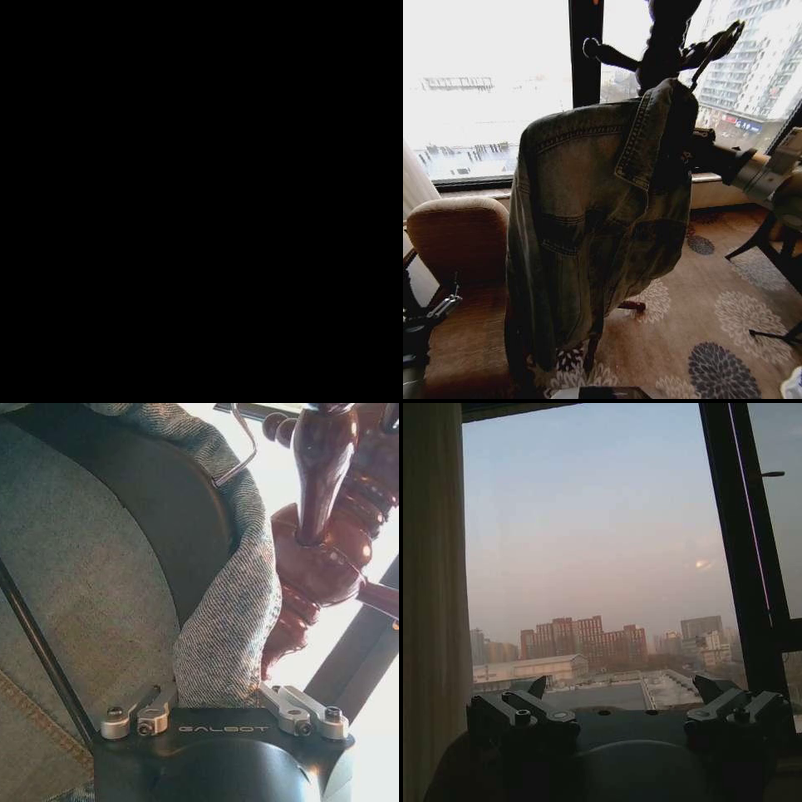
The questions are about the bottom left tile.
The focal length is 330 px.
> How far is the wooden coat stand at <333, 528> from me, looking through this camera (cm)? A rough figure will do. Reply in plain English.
The z-distance from the camera to the wooden coat stand at <333, 528> is 24cm.
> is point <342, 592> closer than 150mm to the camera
No.
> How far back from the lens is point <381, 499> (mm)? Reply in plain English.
From the viewpoint of this photo, point <381, 499> is 240mm away.
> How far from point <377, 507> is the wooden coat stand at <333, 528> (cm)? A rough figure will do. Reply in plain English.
Taking depth into account, the wooden coat stand at <333, 528> and point <377, 507> are 4cm apart.
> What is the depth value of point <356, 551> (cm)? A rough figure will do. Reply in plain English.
Relative to the camera, point <356, 551> sits at a depth of 24cm.
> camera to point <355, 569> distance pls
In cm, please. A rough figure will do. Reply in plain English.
Measured from the camera, point <355, 569> is 24cm away.
